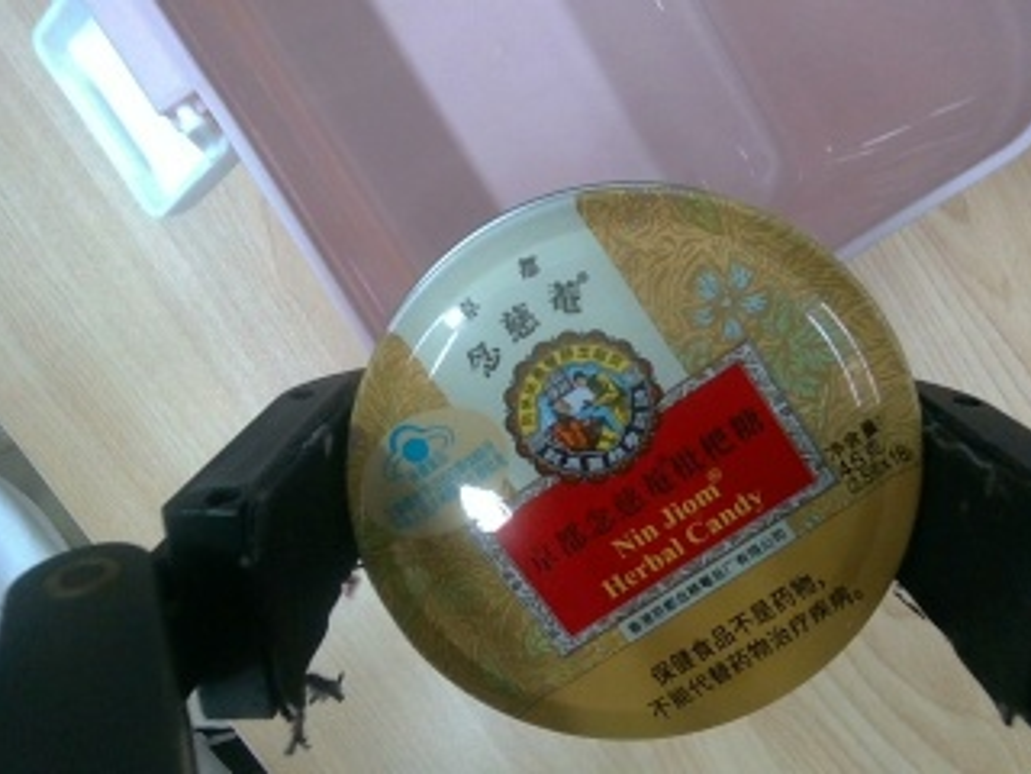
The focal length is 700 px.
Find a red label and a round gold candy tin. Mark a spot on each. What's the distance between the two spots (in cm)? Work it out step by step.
Red label: at (604, 536), depth ≈ 8.0 cm
Round gold candy tin: at (633, 459), depth ≈ 7.8 cm
Difference across the image ≈ 0.9 cm
Depth difference = 8.0 − 7.8 = 0.2 cm
Distance = √(difference across the image² + depth difference²) = √(0.9² + 0.2²) = 0.9 cm
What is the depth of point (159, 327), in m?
0.255
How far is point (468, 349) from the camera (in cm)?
7.7
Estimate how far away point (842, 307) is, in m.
0.078
